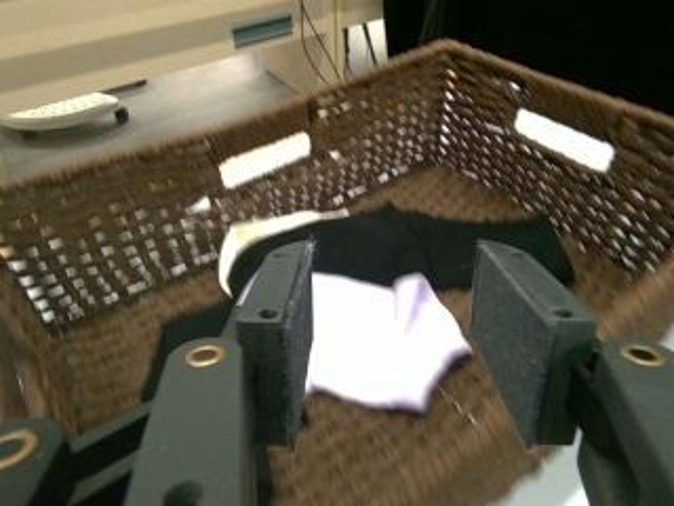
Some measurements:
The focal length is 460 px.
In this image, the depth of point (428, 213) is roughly 40.5 centimetres.
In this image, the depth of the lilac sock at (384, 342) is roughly 29.7 centimetres.
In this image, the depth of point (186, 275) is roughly 35.8 centimetres.
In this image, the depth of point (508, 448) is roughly 17.5 centimetres.
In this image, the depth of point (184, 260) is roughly 35.0 centimetres.
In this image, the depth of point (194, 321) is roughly 30.8 centimetres.
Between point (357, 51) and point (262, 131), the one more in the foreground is point (262, 131).
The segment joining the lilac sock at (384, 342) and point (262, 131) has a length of 17.3 centimetres.
